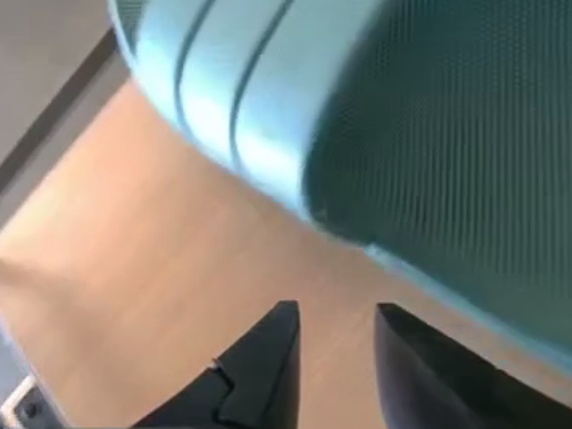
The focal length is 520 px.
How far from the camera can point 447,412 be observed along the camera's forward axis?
67 mm

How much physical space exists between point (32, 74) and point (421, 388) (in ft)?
5.63

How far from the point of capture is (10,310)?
0.37 metres

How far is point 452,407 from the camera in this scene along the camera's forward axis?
0.07 m

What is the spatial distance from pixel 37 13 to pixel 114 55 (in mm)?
358

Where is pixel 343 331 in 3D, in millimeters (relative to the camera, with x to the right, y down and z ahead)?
(31, 63, 279)

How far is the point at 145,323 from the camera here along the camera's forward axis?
331mm

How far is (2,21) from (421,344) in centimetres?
191.9

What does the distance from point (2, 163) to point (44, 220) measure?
131.4 cm

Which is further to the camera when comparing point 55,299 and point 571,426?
point 55,299

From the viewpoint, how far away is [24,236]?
0.38 m

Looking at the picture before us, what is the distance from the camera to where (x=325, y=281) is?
291 mm

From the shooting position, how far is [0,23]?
165.2cm

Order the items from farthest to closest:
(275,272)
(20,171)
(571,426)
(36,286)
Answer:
(20,171), (36,286), (275,272), (571,426)

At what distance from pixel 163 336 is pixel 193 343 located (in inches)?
0.90

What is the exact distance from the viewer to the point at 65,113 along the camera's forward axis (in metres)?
1.48

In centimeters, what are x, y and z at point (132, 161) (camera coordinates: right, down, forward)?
(-10.7, -3.7, 36.5)

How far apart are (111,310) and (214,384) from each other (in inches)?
11.69

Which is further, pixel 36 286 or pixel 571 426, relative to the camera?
pixel 36 286

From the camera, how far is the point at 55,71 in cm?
151.8

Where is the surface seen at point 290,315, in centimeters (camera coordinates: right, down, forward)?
(0.1, 1.9, 9.8)

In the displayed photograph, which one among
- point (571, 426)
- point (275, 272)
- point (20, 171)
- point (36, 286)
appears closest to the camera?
point (571, 426)

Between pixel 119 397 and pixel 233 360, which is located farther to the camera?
pixel 119 397
